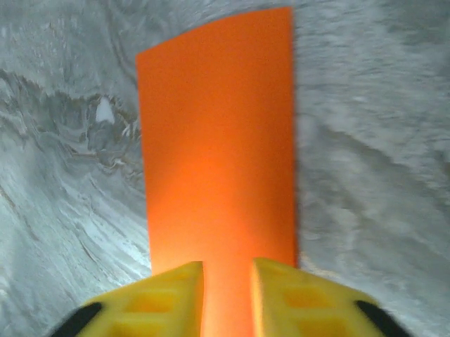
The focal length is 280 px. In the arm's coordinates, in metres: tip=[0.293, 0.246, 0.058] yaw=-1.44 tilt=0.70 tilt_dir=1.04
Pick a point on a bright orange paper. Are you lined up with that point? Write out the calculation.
Bright orange paper: pixel (216, 84)
Going straight down, the gripper lands at: (276, 241)
Offset right in the picture ≈ -0.030 m
Offset up in the picture ≈ 0.076 m
Picture right, in the arm's axes = (cos(yaw), sin(yaw)) = (cos(-1.44), sin(-1.44)) = (0.130, -0.991)
Picture up, in the arm's axes = (-sin(yaw), cos(yaw)) = (0.991, 0.130)
Move = offset right × picture right + offset up × picture up = -0.030 × (0.130, -0.991) + 0.076 × (0.991, 0.130) = (0.071, 0.040) m
Target = tip + move = (0.293, 0.246) + (0.071, 0.040) = (0.364, 0.286) m
Length of the move = √(0.071² + 0.040²) = 0.081 m
Lined up (within 0.02 m)? 0.081 ≥ 0.02, so no
